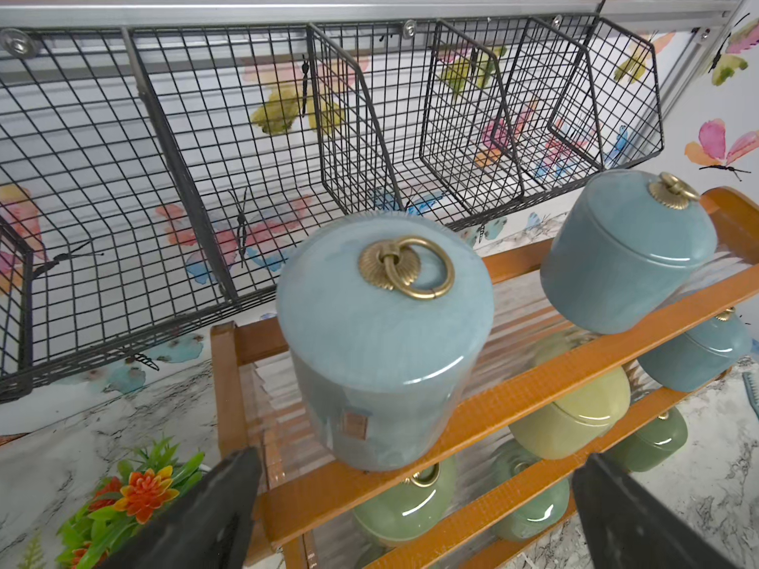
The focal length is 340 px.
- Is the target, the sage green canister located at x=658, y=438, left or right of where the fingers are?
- right
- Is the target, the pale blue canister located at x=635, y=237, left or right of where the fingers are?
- right
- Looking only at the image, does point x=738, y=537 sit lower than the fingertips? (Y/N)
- Y
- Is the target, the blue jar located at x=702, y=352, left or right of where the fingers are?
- right
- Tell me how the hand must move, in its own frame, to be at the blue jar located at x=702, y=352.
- right by 28 centimetres, then down by 12 centimetres, then forward by 20 centimetres
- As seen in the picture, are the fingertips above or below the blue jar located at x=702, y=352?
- below
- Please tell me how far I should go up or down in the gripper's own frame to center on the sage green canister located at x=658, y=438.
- down by 25 centimetres
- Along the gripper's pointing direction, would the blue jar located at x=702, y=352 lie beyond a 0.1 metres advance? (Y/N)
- Y
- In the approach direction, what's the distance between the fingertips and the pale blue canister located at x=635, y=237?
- 11 centimetres
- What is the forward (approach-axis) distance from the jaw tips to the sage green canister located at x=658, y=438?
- 21 centimetres
